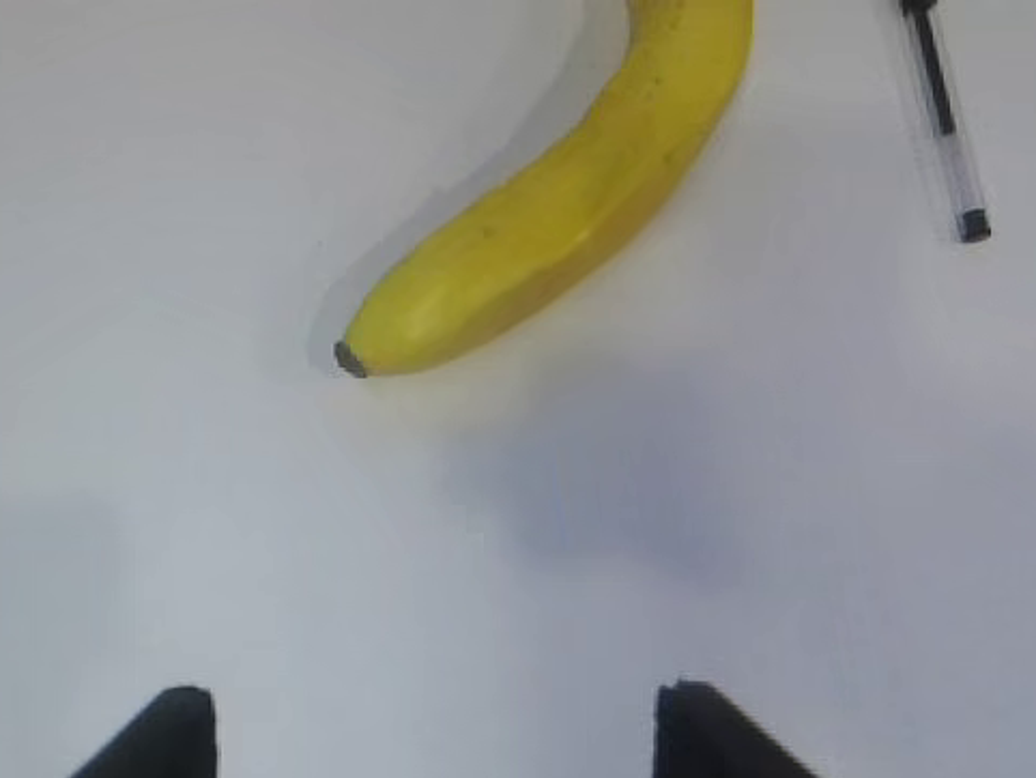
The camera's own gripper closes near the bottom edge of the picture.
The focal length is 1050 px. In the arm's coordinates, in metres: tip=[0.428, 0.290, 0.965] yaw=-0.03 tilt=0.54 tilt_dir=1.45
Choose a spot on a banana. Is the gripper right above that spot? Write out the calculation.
Banana: pixel (547, 226)
Where the gripper would land: (388, 700)
Offset right in the image: about 0.042 m
Offset up in the image: about 0.134 m
Image right, in the arm's axes = (cos(yaw), sin(yaw)) = (cos(-0.03), sin(-0.03)) = (1.000, -0.030)
Image up, in the arm's axes = (-sin(yaw), cos(yaw)) = (0.030, 1.000)
Move = offset right * image right + offset up * image up = 0.042 * (1.000, -0.030) + 0.134 * (0.030, 1.000) = (0.046, 0.133) m
Goal = tip + move = (0.428, 0.290) + (0.046, 0.133) = (0.474, 0.423) m
Length of the move = sqrt(0.046^2 + 0.133^2) = 0.141 m
Lined up (within 0.02 m)? 0.141 >= 0.02, so no
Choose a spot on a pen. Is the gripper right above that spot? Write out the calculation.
Pen: pixel (957, 160)
Where the gripper would land: (388, 700)
Offset right in the image: about 0.186 m
Offset up in the image: about 0.178 m
Image right, in the arm's axes = (cos(yaw), sin(yaw)) = (cos(-0.03), sin(-0.03)) = (1.000, -0.030)
Image up, in the arm's axes = (-sin(yaw), cos(yaw)) = (0.030, 1.000)
Move = offset right * image right + offset up * image up = 0.186 * (1.000, -0.030) + 0.178 * (0.030, 1.000) = (0.191, 0.172) m
Goal = tip + move = (0.428, 0.290) + (0.191, 0.172) = (0.619, 0.462) m
Length of the move = sqrt(0.191^2 + 0.172^2) = 0.257 m
Lined up (within 0.02 m)? 0.257 >= 0.02, so no
